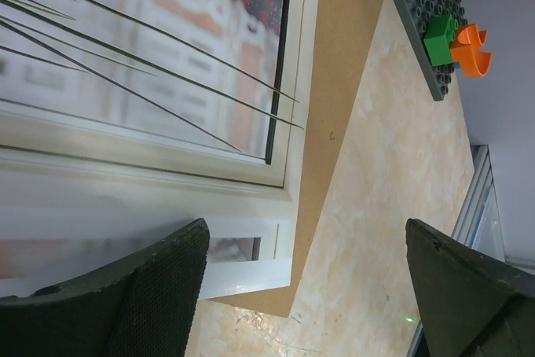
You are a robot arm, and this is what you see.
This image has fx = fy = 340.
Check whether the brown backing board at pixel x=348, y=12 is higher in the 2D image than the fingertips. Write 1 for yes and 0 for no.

1

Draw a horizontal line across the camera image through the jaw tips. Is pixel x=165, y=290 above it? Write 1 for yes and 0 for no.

0

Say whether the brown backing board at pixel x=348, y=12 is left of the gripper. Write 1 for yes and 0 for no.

0

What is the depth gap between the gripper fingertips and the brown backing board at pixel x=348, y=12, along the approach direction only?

approx. 0.164 m

